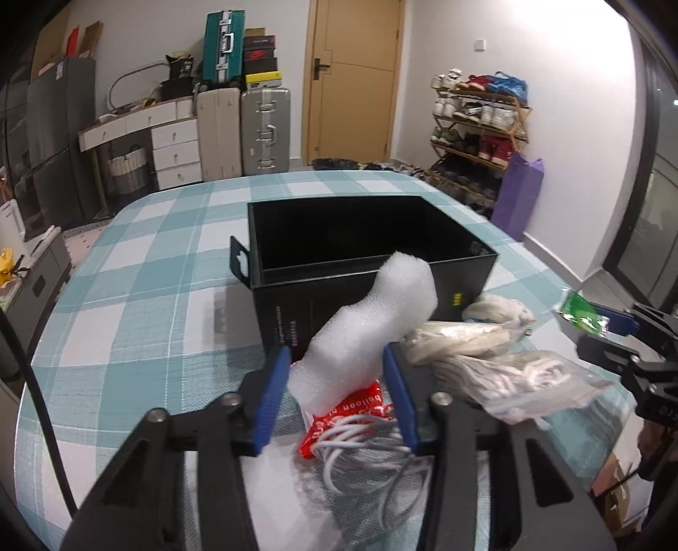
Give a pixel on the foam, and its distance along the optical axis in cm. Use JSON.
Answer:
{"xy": [372, 322], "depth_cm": 11.9}

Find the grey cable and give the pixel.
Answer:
(365,449)

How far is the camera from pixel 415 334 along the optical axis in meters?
0.145

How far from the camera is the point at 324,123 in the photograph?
6.766 ft

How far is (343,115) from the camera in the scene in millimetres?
2063

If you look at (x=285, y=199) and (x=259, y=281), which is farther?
(x=285, y=199)

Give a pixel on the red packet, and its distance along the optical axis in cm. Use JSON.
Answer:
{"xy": [327, 425], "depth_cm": 11.5}

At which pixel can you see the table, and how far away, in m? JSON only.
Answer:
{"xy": [127, 254], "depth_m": 0.263}

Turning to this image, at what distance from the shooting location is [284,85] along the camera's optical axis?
5.612ft

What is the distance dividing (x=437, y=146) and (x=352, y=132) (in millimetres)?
1007

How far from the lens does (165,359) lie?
0.160 metres

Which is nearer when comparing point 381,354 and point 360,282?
point 381,354

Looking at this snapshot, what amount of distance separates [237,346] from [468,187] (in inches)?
64.66

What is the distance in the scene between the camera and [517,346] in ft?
0.635

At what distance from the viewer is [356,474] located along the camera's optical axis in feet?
0.378

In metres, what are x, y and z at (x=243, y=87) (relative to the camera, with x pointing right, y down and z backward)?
(-0.657, -1.364, -1.358)

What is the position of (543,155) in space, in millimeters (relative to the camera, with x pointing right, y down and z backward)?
(1182, -730, -1014)

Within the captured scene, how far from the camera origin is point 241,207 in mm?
384

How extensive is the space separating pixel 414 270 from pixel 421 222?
15.1cm

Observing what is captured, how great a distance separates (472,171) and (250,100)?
60.89 inches

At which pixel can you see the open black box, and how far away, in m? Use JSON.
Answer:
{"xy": [368, 250], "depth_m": 0.275}

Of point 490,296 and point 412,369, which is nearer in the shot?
point 412,369
